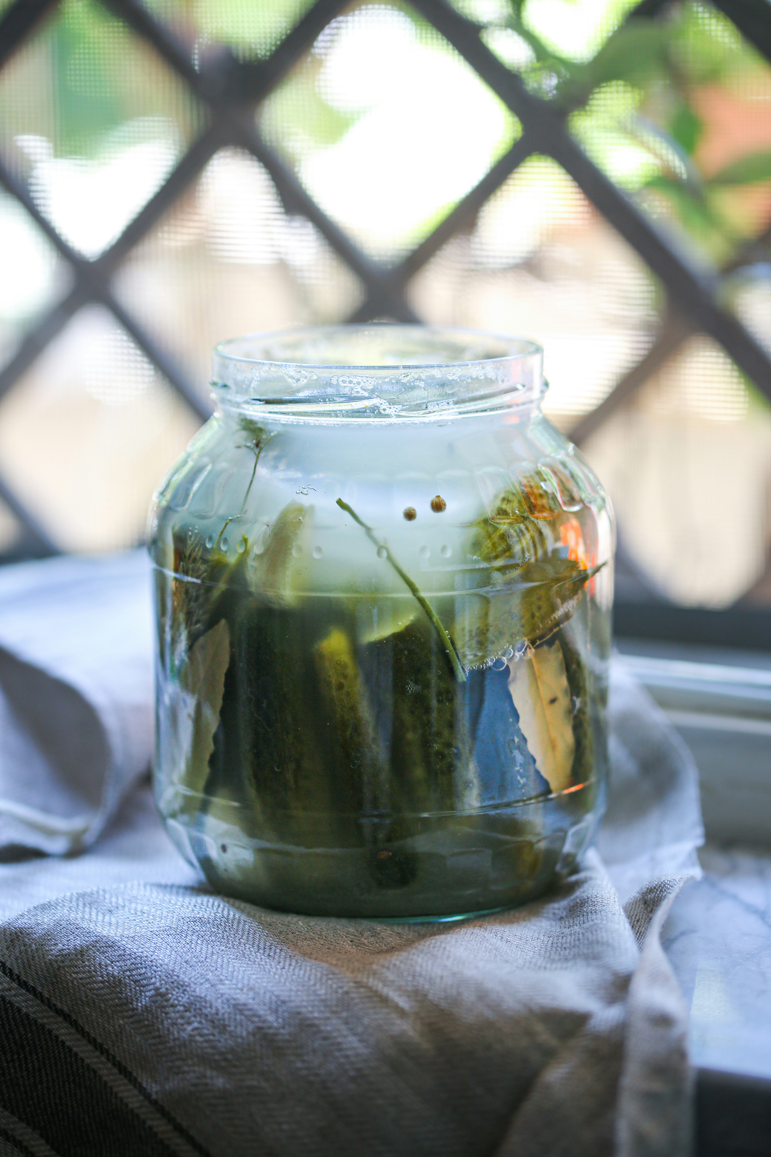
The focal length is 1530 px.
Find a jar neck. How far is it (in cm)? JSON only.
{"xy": [376, 374], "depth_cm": 40.8}
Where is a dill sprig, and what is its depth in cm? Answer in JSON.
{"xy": [416, 594], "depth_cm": 39.7}
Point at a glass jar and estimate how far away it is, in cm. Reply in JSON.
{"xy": [380, 625], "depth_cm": 39.7}
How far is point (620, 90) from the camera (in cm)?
55.3
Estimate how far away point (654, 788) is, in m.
0.51
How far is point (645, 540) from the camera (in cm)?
60.2
